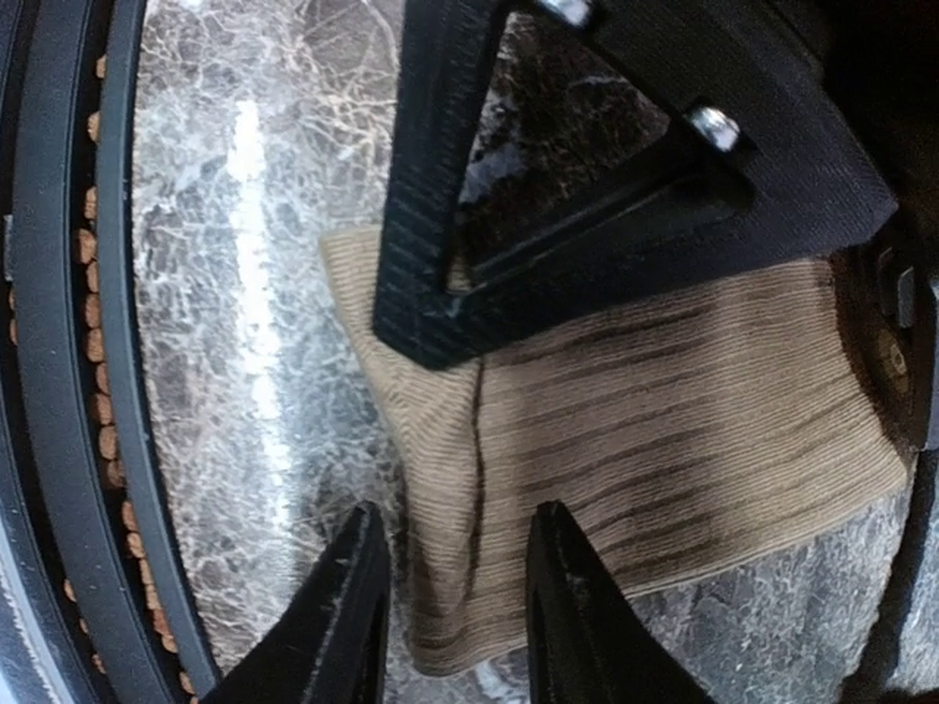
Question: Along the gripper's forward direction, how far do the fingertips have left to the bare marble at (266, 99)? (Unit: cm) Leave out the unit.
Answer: 6

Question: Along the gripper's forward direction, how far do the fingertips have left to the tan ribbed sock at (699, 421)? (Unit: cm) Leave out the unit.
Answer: 3

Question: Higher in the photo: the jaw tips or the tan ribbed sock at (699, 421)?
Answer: the tan ribbed sock at (699, 421)

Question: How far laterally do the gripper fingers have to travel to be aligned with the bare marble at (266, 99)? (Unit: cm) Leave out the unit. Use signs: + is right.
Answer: -4

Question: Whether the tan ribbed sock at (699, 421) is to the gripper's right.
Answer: yes

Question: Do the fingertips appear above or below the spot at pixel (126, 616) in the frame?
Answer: above

